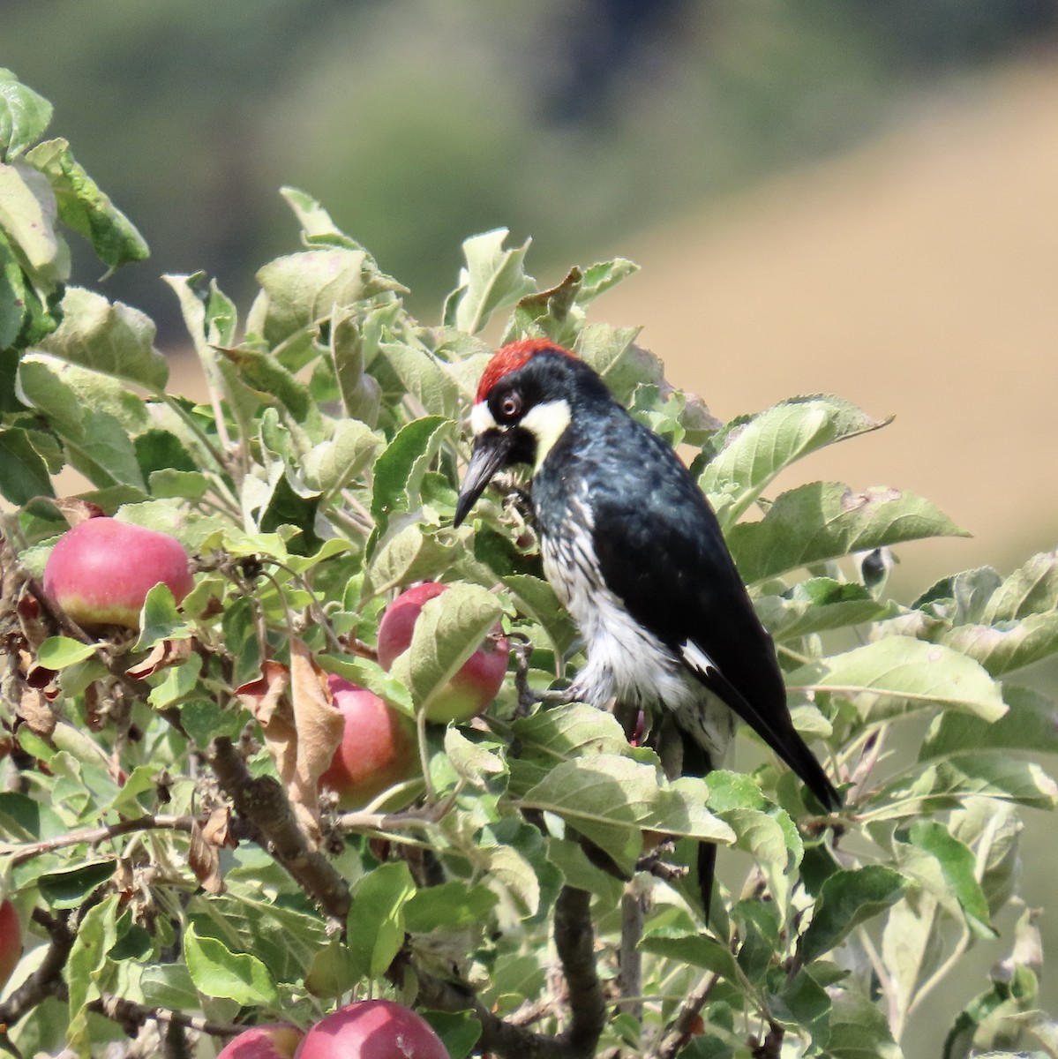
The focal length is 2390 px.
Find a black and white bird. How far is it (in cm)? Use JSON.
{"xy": [634, 559], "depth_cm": 90.9}
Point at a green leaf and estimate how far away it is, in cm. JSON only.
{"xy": [831, 526], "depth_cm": 72.7}
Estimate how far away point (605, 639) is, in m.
0.864
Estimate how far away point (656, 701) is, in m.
0.883
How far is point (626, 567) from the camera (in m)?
0.906
